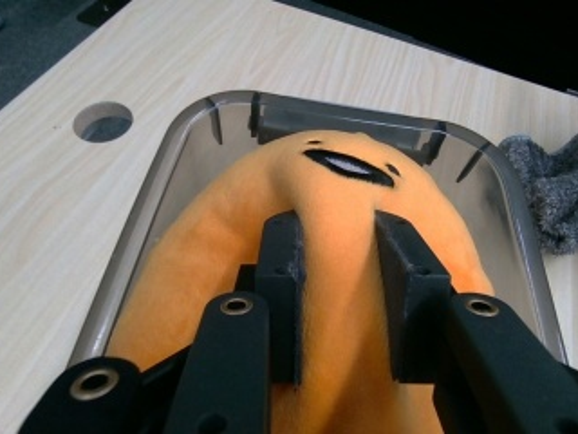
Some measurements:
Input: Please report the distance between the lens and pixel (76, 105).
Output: 35.6 cm
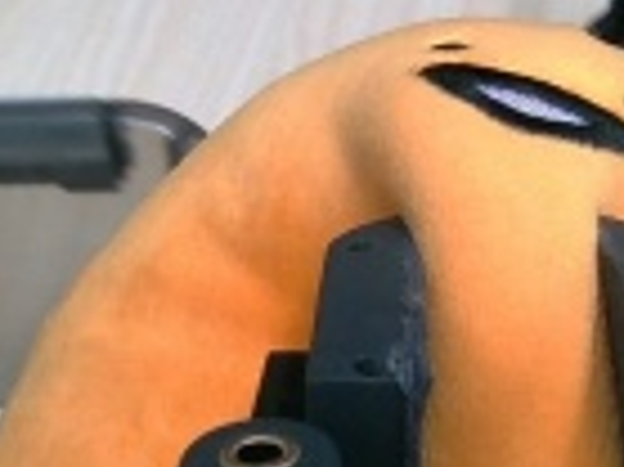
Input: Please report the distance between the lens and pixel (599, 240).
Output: 8.8 cm
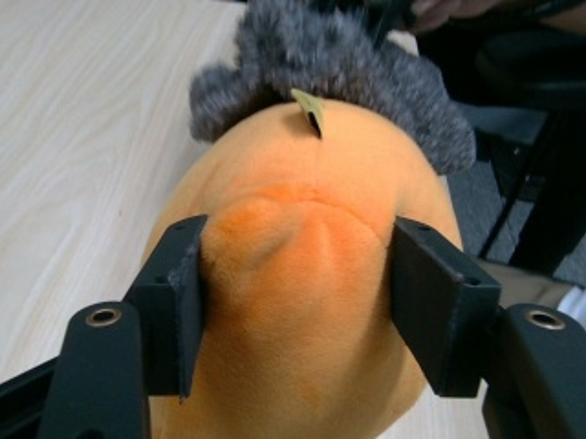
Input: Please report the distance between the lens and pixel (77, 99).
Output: 29.3 cm
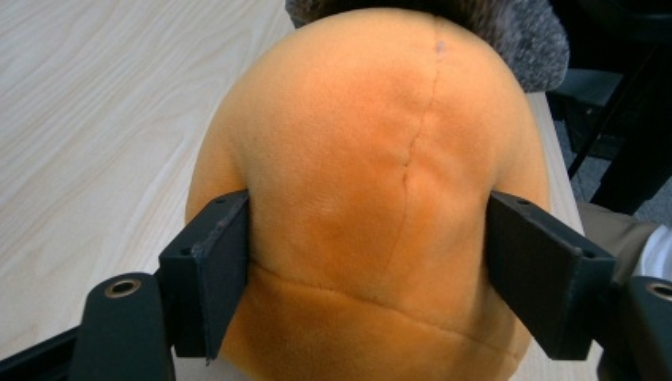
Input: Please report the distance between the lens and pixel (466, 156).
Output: 8.3 cm
